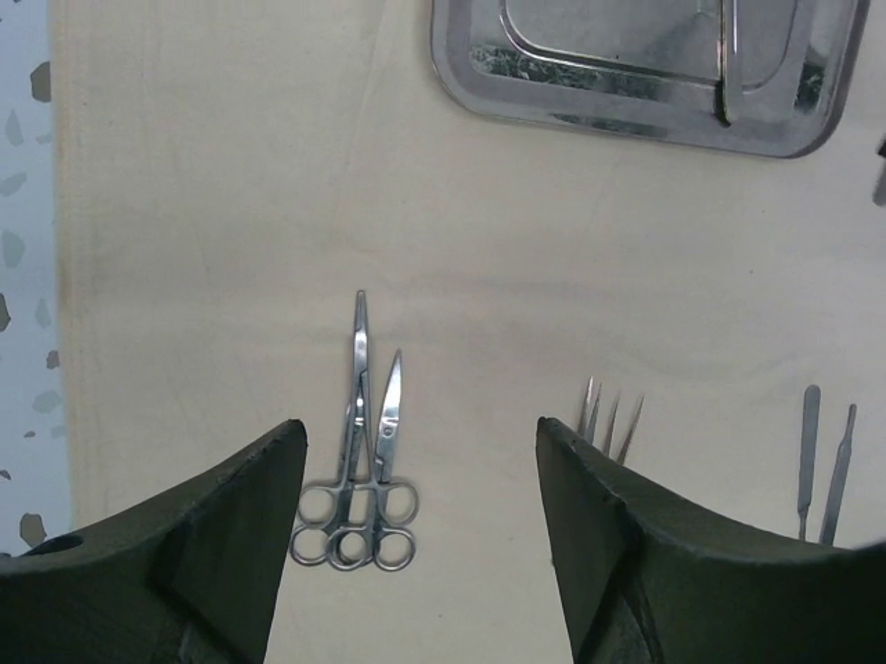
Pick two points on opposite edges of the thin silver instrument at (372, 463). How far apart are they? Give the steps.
Actual span ≈ 13.7 cm
Edges: (347, 571), (399, 351)
Apparent span = √((399 - 347)² + (571 - 351)²) = 226 px
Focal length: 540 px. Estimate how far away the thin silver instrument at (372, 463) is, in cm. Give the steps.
Distance = focal length × actual span / apparent span = 540 × 13.7 / 226 = 32.7 cm
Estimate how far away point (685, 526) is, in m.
0.076
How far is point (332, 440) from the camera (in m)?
0.303
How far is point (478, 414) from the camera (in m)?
0.318
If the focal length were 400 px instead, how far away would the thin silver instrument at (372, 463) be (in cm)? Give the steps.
Distance = focal length × actual span / apparent span = 400 × 13.7 / 226 = 24.2 cm
